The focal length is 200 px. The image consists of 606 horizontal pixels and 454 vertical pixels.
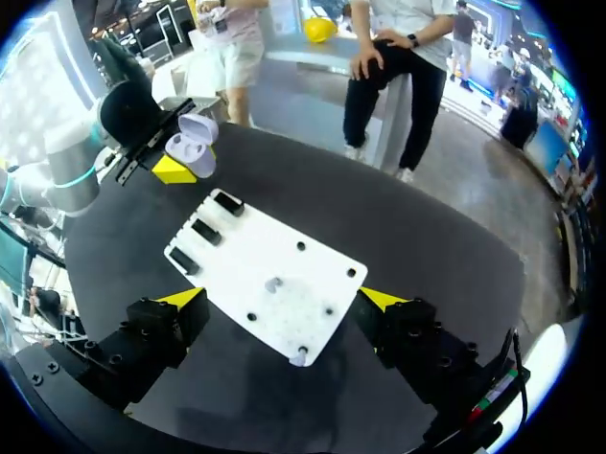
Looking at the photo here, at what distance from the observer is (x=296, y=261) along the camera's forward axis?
0.281m

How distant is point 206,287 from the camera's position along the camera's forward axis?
27.0 cm

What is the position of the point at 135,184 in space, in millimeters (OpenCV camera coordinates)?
(-437, -109, 391)

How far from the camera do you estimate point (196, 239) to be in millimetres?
307

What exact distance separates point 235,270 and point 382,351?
24.7cm

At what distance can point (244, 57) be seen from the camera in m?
0.806

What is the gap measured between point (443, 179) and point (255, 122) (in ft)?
5.169

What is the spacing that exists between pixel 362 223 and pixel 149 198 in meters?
0.449

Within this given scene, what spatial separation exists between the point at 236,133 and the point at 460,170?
5.341 feet

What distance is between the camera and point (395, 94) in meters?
0.706

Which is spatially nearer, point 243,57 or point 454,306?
point 454,306

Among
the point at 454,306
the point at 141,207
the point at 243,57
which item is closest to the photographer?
the point at 454,306

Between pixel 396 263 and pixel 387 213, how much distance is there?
0.085 meters

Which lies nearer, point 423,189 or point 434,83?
point 434,83

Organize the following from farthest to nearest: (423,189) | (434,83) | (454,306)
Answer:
(423,189) > (434,83) > (454,306)

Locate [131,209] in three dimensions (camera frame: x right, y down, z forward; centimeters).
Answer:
(-40.3, -3.9, 35.3)

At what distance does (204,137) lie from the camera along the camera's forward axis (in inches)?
5.56

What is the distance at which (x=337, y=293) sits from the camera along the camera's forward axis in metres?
0.256

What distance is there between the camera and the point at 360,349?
0.224 m

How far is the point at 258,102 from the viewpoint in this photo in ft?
5.378

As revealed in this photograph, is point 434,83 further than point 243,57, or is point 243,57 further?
point 243,57

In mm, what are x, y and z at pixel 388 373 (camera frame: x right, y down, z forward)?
(118, 197, 203)

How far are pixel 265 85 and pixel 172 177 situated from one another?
6.628 feet
